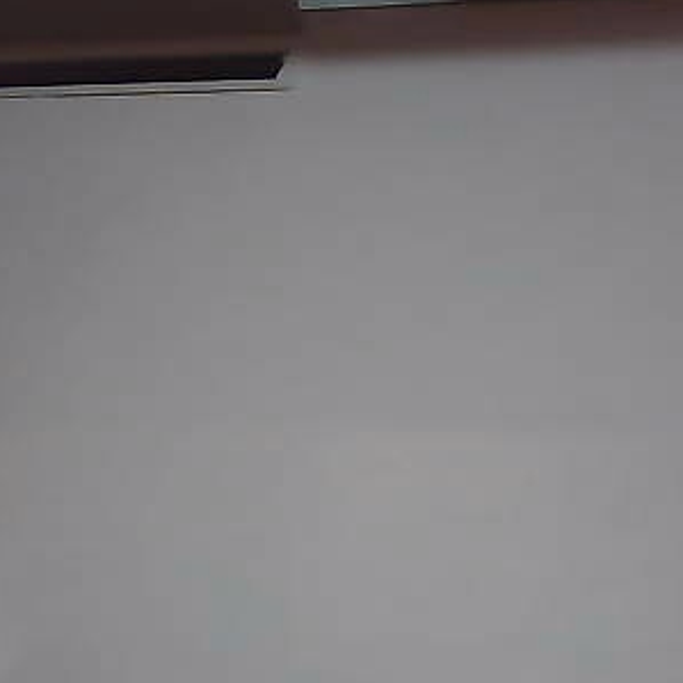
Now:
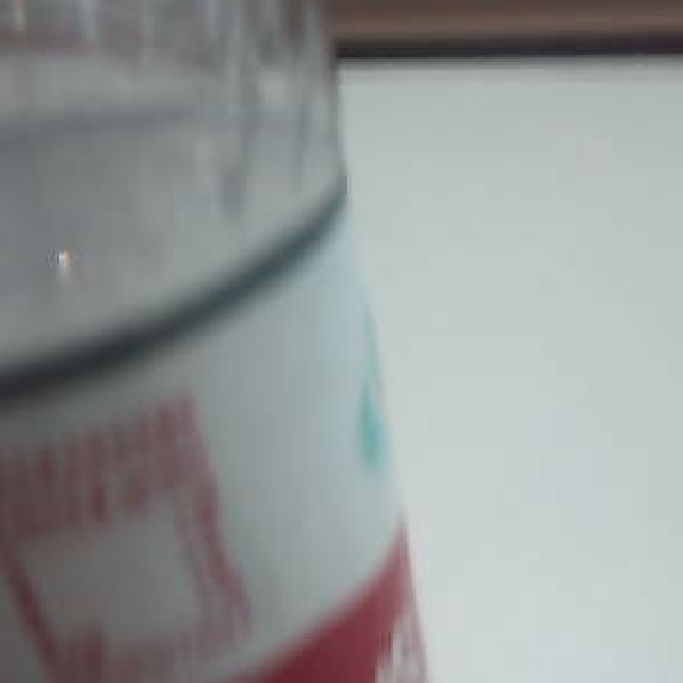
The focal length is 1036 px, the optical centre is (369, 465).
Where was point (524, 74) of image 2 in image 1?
[39, 94]
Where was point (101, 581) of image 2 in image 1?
out of view
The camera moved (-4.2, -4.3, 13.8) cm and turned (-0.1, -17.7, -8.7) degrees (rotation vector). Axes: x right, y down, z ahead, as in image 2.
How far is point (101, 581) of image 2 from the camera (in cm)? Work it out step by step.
Match in image 1: out of view, so can't triangulate
Depth ≈ 8.7 cm
